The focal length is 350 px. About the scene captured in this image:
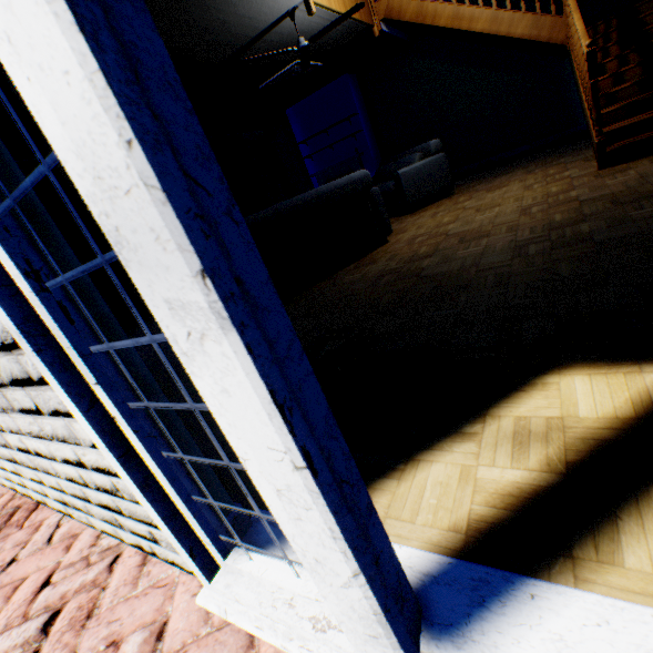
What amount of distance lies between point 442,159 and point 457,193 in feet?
2.22

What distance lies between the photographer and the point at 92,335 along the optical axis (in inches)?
36.6

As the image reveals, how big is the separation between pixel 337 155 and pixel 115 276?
6458mm

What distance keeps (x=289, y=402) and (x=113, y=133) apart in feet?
1.30

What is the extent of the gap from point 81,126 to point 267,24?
19.5 feet

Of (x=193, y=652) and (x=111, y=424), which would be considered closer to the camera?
(x=111, y=424)

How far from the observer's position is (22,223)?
0.87 meters

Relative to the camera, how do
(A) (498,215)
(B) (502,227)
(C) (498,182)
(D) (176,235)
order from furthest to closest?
(C) (498,182)
(A) (498,215)
(B) (502,227)
(D) (176,235)

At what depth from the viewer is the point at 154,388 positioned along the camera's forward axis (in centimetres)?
110

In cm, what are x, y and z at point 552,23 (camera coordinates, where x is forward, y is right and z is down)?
(553, 359, -482)

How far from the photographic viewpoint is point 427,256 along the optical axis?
358cm

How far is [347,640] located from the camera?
86cm

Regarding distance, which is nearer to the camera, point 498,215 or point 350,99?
point 498,215

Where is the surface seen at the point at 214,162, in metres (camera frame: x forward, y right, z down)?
(0.51, -0.16, -0.24)

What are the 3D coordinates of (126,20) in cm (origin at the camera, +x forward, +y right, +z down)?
(41, -24, -36)

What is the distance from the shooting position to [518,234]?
124 inches

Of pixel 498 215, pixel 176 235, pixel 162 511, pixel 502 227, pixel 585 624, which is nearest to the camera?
pixel 176 235

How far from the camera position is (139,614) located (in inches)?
51.1

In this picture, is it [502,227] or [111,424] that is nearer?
[111,424]

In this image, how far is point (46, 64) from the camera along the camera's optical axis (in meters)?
0.37

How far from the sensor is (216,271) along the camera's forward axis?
45cm

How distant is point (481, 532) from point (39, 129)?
705 centimetres

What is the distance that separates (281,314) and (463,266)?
106 inches
